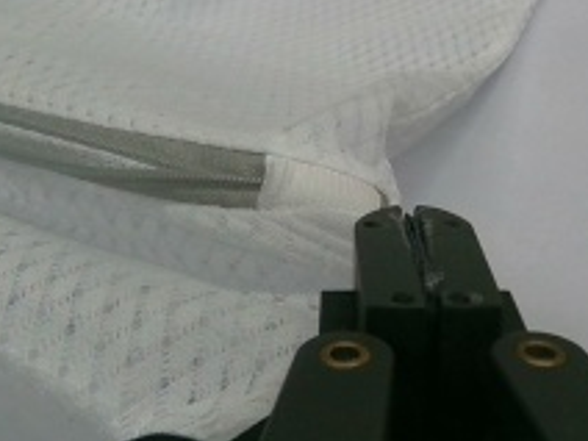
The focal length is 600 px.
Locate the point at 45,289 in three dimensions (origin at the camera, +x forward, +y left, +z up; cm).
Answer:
(14.5, 5.6, -1.6)

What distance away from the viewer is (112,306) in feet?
0.450

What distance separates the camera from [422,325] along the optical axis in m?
0.075

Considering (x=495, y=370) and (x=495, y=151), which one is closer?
(x=495, y=370)

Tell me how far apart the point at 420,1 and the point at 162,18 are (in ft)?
0.387

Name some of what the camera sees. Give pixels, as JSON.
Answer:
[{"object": "zipper", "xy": [37, 140]}]

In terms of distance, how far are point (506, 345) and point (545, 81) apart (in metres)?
0.198

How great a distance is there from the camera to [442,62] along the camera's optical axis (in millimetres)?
247

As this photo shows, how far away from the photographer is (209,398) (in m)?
0.114

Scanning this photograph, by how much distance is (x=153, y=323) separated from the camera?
131mm

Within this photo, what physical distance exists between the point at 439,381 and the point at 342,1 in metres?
0.244

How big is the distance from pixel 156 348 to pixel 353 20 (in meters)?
0.195

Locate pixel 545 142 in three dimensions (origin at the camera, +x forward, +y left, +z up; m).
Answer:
(0.214, -0.093, 0.029)

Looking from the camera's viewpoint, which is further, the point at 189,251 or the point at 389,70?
the point at 389,70

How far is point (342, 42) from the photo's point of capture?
26.2 centimetres

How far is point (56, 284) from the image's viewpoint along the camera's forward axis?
146mm

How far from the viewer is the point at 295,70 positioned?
24.8cm

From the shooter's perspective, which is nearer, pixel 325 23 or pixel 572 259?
pixel 572 259
